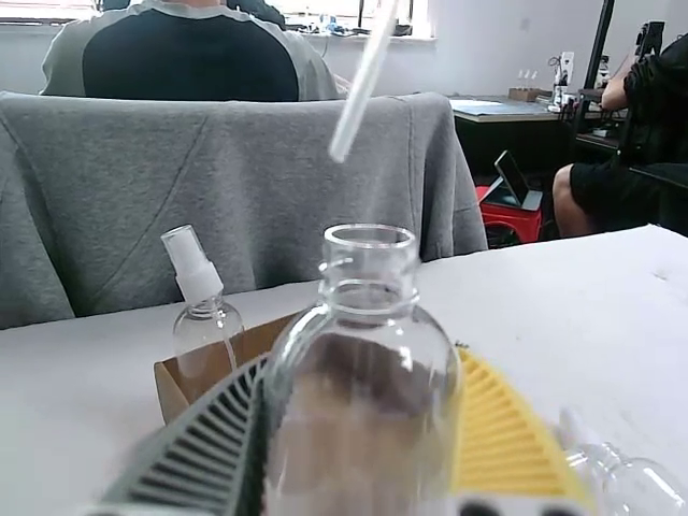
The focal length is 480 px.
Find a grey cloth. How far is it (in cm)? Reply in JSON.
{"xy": [101, 176], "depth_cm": 45.8}
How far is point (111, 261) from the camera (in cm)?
49.6
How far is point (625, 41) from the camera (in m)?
2.426
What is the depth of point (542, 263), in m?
0.613
